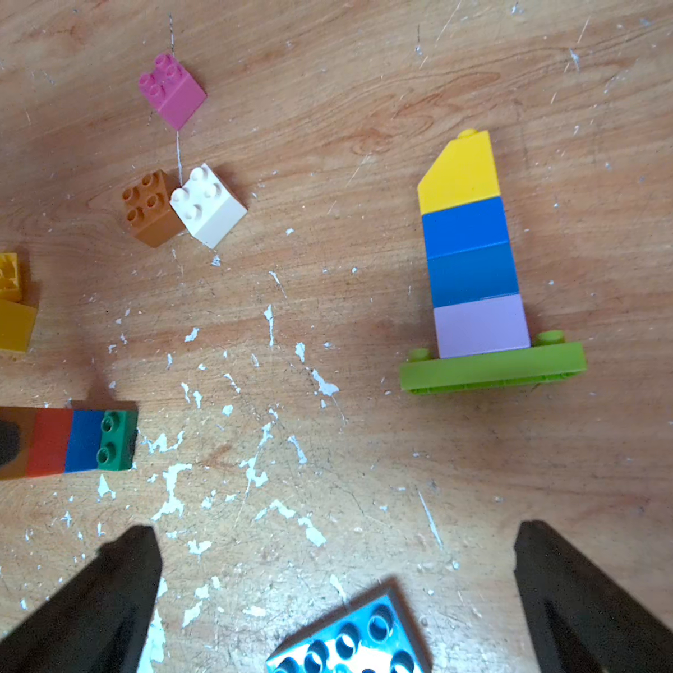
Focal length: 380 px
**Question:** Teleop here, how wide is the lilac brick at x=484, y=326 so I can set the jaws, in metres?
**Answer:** That'd be about 0.019 m.

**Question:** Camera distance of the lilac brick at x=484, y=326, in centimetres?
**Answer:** Roughly 14.3 cm from the viewpoint.

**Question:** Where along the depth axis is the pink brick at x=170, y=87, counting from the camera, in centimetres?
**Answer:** 25.3 cm, roughly.

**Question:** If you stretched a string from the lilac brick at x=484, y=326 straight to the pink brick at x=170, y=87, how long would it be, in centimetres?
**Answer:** approx 24.9 cm

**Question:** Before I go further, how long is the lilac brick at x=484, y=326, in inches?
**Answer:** 1.3 in end to end.

